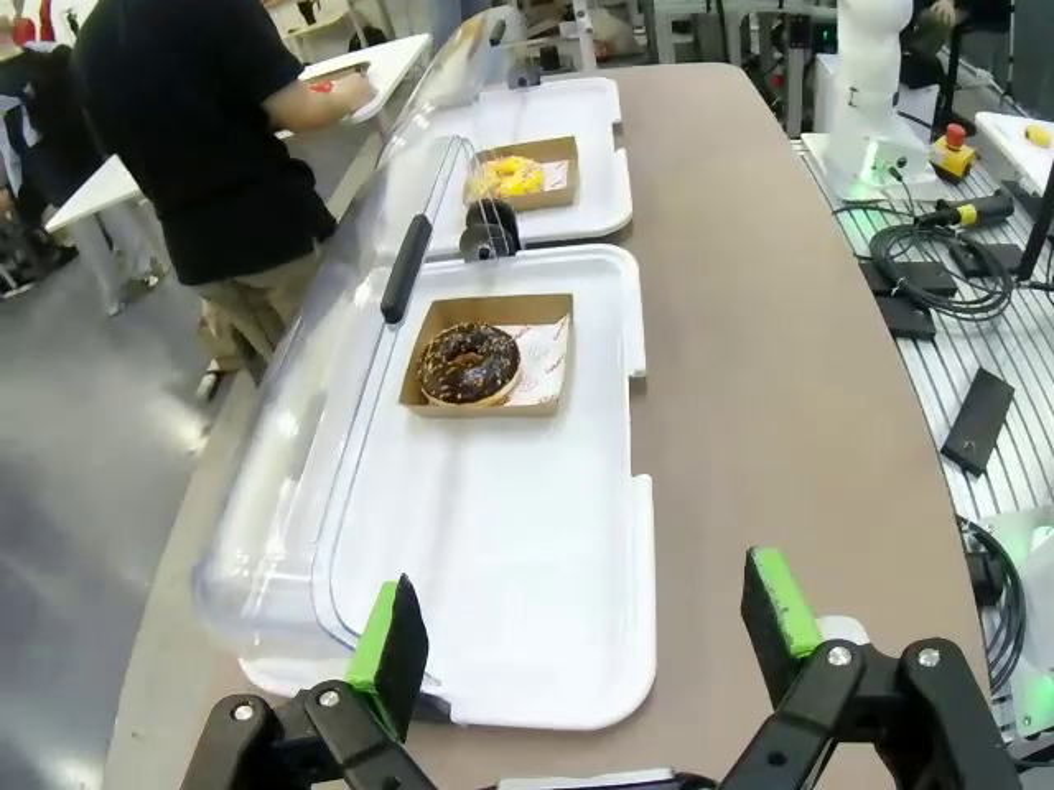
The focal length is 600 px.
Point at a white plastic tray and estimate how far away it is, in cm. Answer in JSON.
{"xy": [514, 519], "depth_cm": 44.4}
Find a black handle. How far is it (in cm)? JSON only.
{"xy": [419, 234], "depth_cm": 36.3}
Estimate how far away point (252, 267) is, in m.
0.882
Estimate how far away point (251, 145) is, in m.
0.751
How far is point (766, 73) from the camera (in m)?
2.381
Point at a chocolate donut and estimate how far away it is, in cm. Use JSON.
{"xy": [470, 362], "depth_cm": 52.4}
